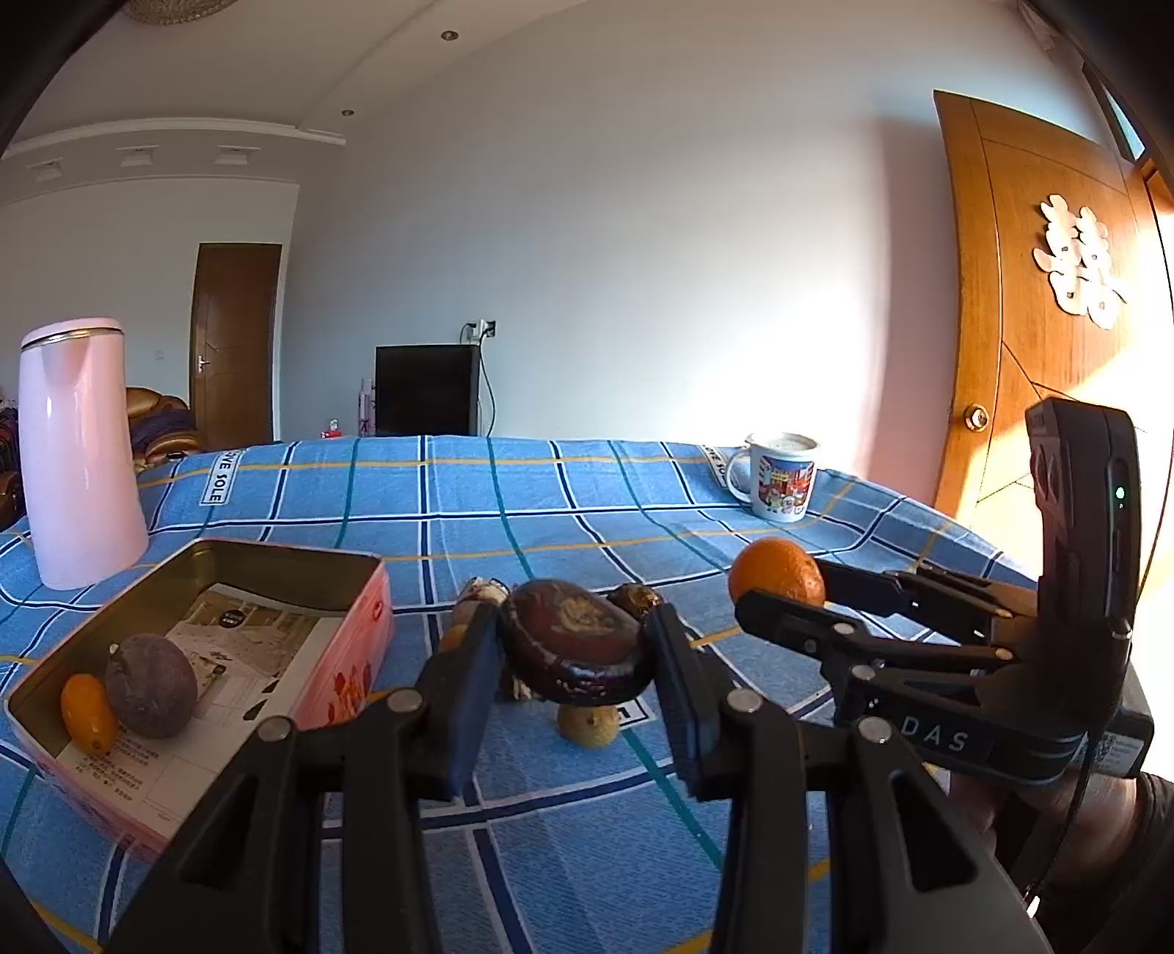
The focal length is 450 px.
The dark brown fruit seen at <572, 647> is roughly 40 millimetres across.
Between the dark brown fruit seen at <572, 647> and the blue plaid cloth, the one lying at greater depth is the blue plaid cloth.
